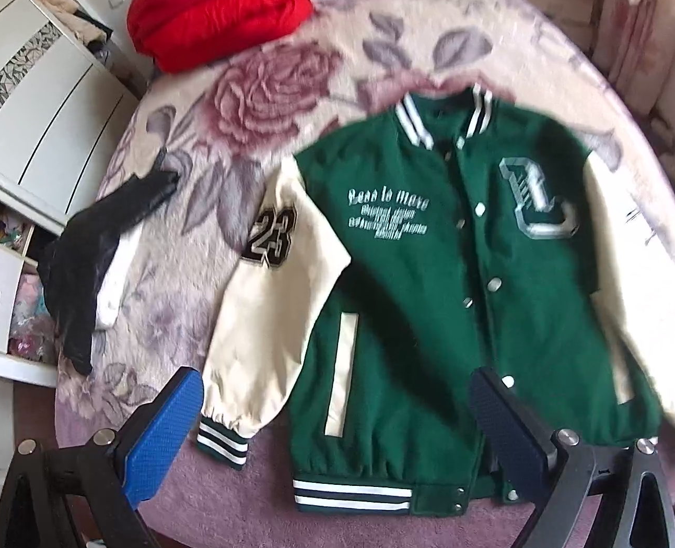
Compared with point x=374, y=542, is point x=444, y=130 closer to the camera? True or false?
False.
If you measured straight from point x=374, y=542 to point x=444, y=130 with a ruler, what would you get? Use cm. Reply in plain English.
Close to 62.1cm.
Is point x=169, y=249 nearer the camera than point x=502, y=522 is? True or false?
False.
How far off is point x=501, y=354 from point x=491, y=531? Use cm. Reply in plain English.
Close to 23.0cm.
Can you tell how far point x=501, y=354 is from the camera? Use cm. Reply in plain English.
I'd say 33.4cm.
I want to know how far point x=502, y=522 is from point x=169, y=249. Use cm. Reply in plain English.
Straight line: 72.0cm.
